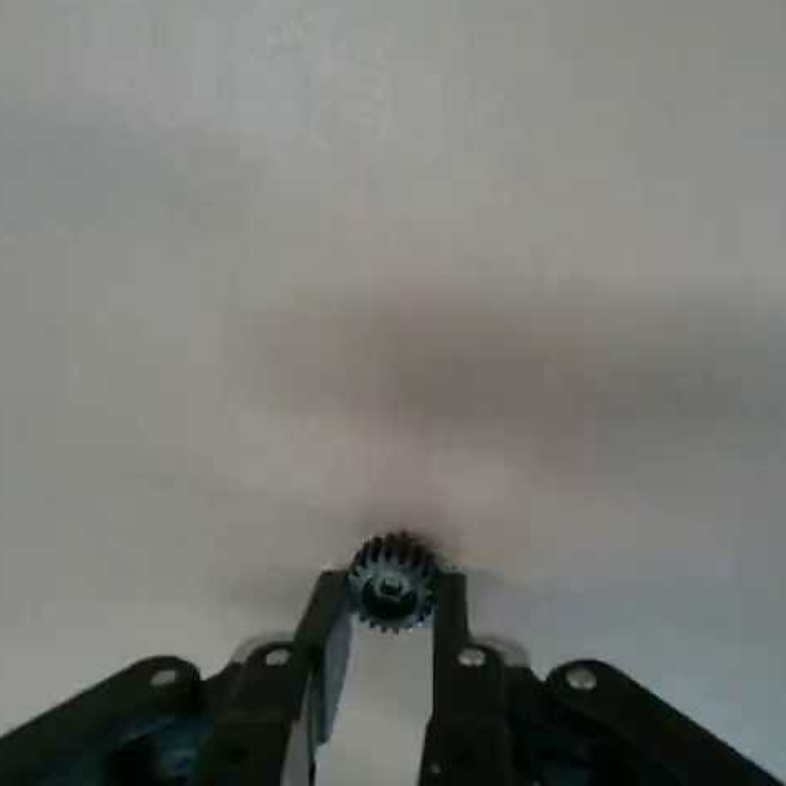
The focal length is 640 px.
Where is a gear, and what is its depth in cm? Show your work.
Position in the image: (394, 567)
Endpoints: (385, 630), (397, 534)
Span in pixels = √((397 − 385)² + (630 − 534)²) = 97 px
Actual span ≈ 2.2 cm
Depth = focal length × actual span ÷ span in pixels = 640 × 2.2 ÷ 97 = 14.5 cm
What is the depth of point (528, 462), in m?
0.157
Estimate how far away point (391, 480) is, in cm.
16.1
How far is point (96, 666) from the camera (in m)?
0.185
